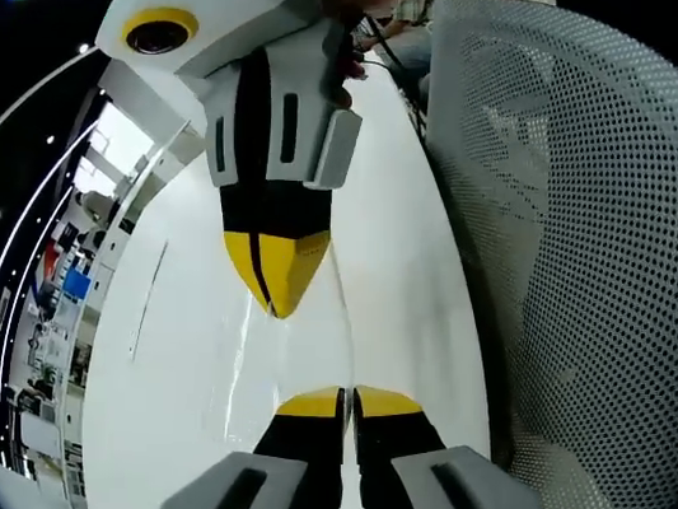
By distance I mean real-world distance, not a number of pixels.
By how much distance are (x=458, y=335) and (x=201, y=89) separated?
21.6cm

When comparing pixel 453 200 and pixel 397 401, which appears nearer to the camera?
pixel 397 401

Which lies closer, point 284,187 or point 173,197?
point 284,187

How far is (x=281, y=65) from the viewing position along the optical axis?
0.082 m

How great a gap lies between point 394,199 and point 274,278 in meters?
0.178

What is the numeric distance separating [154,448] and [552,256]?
51.0 centimetres

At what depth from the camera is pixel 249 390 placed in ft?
0.751

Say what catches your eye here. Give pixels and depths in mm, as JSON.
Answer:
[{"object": "bag", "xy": [339, 339], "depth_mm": 213}]

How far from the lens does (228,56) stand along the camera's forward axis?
0.085 metres

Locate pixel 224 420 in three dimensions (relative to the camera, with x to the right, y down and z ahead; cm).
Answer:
(-12.0, 17.2, 22.3)

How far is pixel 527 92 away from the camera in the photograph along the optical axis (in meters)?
0.109

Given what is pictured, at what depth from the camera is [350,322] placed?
215 mm

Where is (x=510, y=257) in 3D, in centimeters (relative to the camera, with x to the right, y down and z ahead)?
(12.0, 0.1, 16.1)

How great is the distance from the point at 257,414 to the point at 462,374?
0.596ft

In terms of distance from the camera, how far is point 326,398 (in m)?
0.093

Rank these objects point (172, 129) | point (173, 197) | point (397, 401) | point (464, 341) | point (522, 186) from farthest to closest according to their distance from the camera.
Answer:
1. point (172, 129)
2. point (173, 197)
3. point (464, 341)
4. point (522, 186)
5. point (397, 401)

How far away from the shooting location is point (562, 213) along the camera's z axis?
0.347 feet

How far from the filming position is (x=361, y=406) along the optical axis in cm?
8.8
